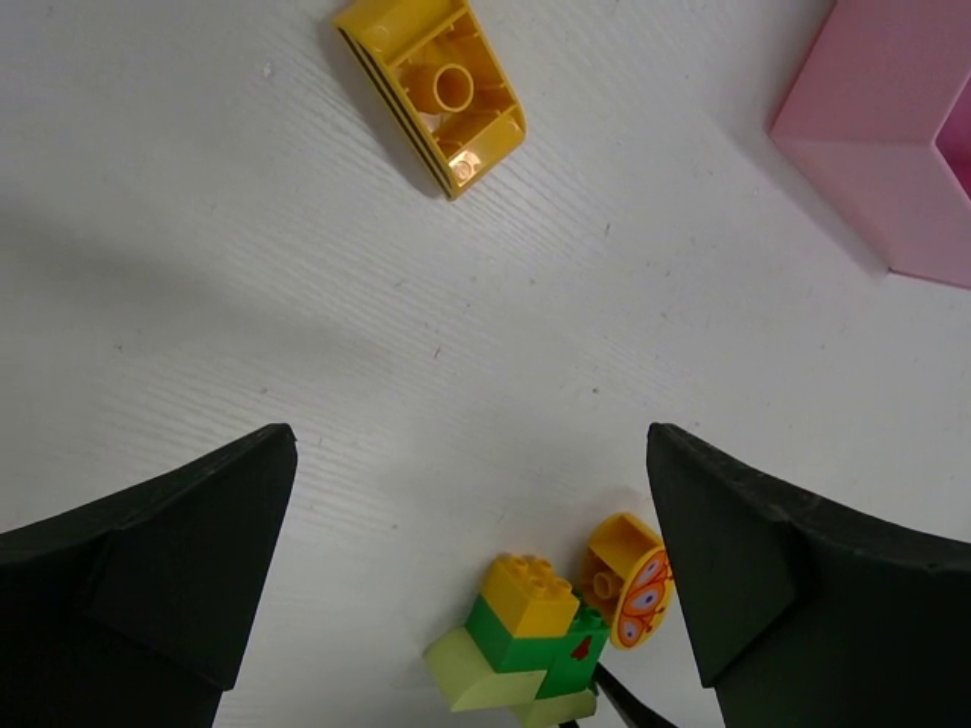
To get to the pink tray seen at (874,117), what vertical direction in the photo does the yellow-orange lego seen at (534,602) need to move in?
=> up
Toward the yellow-orange lego seen at (534,602): must the pink tray seen at (874,117) shift left or right in the frame?
=> left
Would you say the yellow-orange lego seen at (534,602) is narrower than 4 inches?
=> yes
